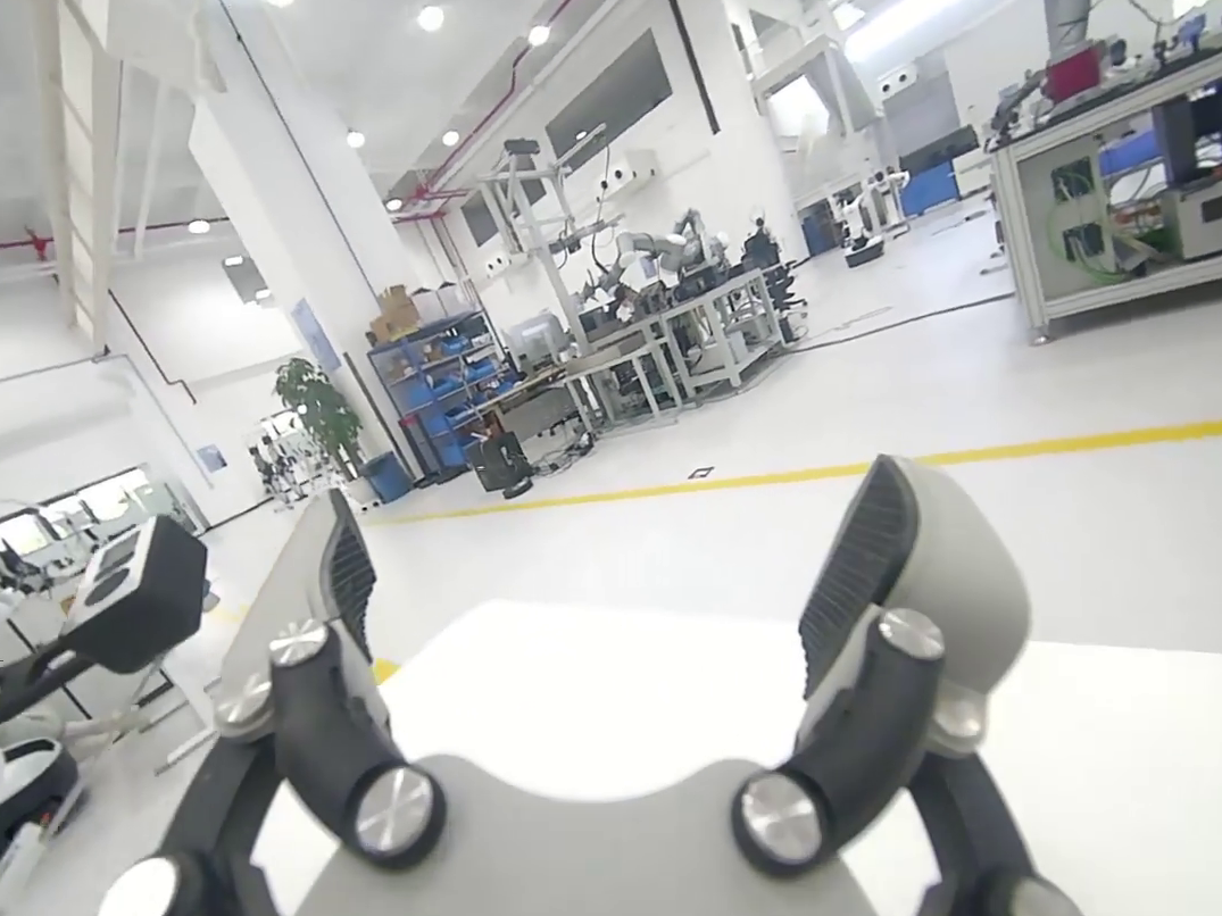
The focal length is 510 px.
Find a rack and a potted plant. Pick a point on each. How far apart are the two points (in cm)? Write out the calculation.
Rack: at (440, 371), depth ≈ 516.5 cm
Potted plant: at (304, 388), depth ≈ 521.0 cm
Gap across the image ≈ 143.9 cm
Depth gap = 521.0 − 516.5 = 4.5 cm
Distance = √(gap across the image² + depth gap²) = √(143.9² + 4.5²) = 144.0 cm
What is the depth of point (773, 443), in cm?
269.1
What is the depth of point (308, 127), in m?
4.833
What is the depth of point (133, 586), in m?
0.194
